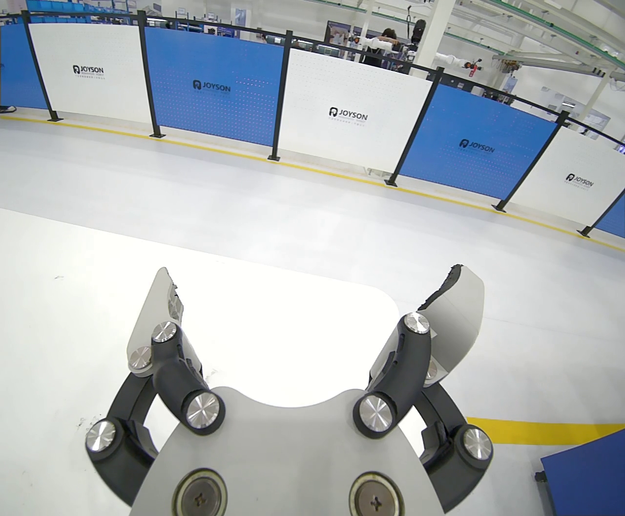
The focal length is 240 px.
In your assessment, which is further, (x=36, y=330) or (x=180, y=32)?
(x=180, y=32)

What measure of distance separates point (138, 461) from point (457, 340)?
99 mm

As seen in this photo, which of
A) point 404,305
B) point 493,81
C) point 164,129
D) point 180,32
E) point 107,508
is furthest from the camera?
point 493,81

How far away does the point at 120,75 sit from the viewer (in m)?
2.266

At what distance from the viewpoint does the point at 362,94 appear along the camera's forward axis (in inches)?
81.21

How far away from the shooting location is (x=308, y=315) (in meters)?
0.407

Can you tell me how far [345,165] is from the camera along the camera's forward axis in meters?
2.519

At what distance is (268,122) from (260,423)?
2.674 m

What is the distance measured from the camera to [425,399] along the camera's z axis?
0.259 ft

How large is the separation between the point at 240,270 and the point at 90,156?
2.582 metres

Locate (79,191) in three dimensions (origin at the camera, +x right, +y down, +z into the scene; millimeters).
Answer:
(-1581, -492, 1748)

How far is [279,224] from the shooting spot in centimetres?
176.4

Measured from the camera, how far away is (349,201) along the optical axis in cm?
212.9

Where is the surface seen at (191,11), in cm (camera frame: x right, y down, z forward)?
(-171.4, -438.3, 386.5)

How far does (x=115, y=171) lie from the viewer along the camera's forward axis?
199.8cm

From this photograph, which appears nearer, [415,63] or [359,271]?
[359,271]

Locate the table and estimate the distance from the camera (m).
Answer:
(73, 274), 0.405 m

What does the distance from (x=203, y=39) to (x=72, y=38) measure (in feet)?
4.547
